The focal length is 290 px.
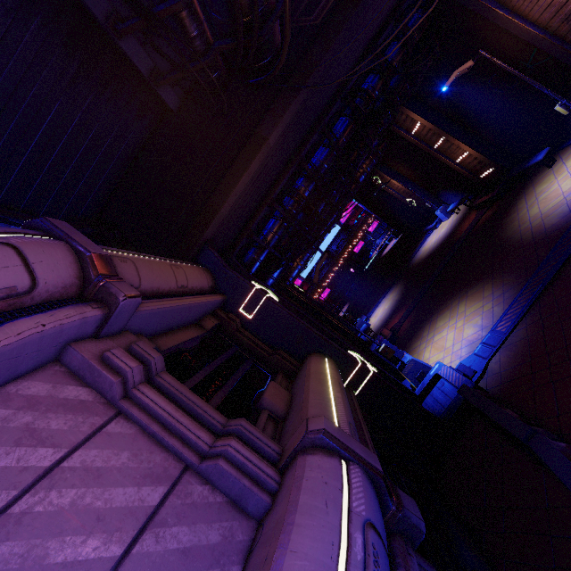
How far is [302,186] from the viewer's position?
1217 centimetres

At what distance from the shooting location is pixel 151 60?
7176 millimetres

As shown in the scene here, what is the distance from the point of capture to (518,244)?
37.8ft

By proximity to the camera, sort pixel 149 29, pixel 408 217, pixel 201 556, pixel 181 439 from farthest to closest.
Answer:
pixel 408 217, pixel 149 29, pixel 181 439, pixel 201 556

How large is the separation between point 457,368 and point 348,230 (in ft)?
123

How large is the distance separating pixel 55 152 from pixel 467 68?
14.6m

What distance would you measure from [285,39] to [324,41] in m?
3.27

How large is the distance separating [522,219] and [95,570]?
16617mm

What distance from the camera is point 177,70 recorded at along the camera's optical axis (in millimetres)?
7379

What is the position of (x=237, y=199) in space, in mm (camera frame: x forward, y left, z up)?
(9109, 1523, 2747)

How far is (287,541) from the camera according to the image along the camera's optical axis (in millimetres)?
2422

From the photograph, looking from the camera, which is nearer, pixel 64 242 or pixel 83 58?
pixel 64 242

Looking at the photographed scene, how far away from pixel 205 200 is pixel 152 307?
4.79 metres

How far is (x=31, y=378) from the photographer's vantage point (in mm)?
3104

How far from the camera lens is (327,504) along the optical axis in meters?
2.72

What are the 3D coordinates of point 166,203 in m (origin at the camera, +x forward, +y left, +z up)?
(8.79, 3.67, 2.51)

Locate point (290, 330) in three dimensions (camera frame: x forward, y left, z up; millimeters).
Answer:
(8586, -148, -1355)

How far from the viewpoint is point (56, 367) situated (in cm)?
334

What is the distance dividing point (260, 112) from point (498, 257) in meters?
11.3

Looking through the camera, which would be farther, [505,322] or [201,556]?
[505,322]

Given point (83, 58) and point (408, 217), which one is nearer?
point (83, 58)

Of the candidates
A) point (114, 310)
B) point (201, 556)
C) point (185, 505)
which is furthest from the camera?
point (114, 310)

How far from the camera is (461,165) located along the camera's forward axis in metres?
18.3
